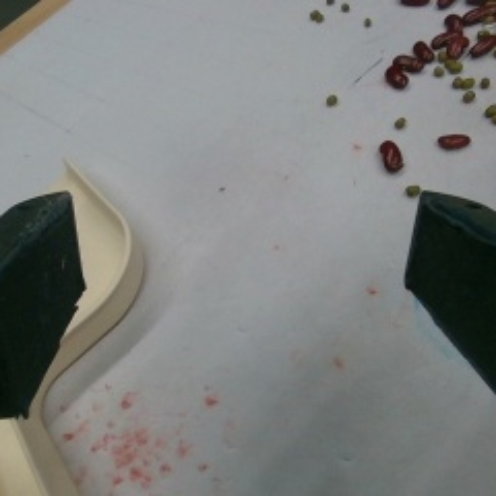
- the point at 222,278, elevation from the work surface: 0.0 centimeters
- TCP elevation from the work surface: 6.7 centimeters
